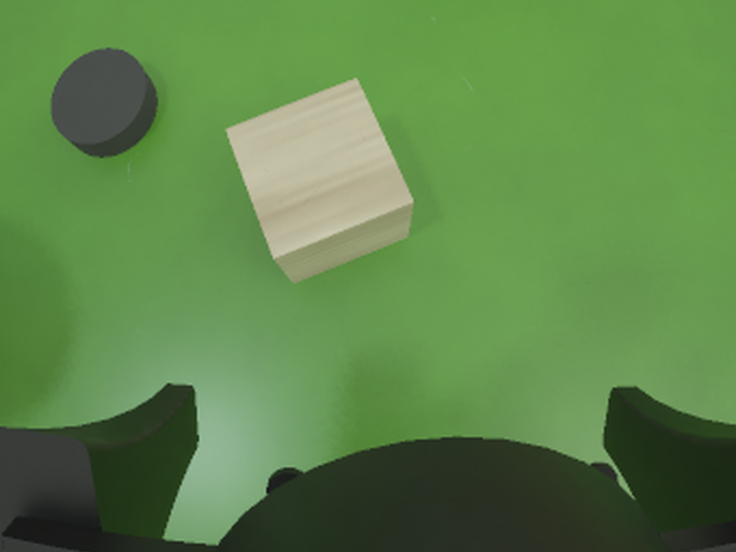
Q: is the cap seen at column 104, row 102 nearer to camera compared to the block seen at column 323, row 180
A: Nope.
Q: Estimate the distance between the camera and the surface at column 678, row 327.
A: Approx. 9.0 inches.
Q: What's the camera depth reading for the surface at column 691, row 340?
A: Approx. 8.9 inches.
Q: Camera-to-surface at column 48, row 252 range?
A: Approx. 9.4 inches.
Q: Determine the distance from the cap seen at column 104, row 102 to the surface at column 691, row 340.
A: Approx. 9.6 inches.
